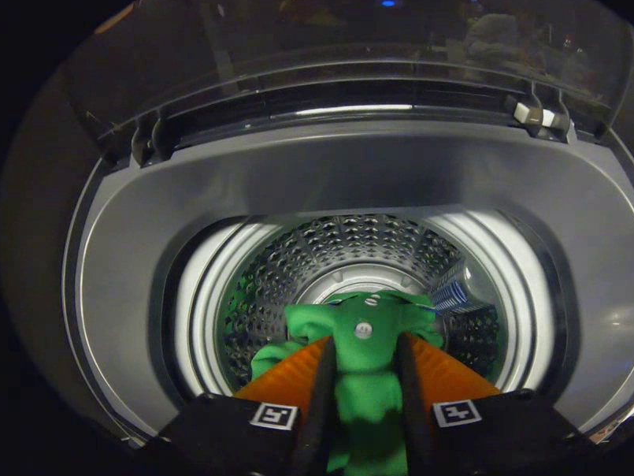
Depth-wise, the point at (225, 407) or the point at (306, 379): which comes first?
=> The point at (225, 407)
Estimate the camera's range to the point at (466, 130).
=> 9.7 centimetres
Find the depth of the point at (287, 117).
=> 13.2 centimetres
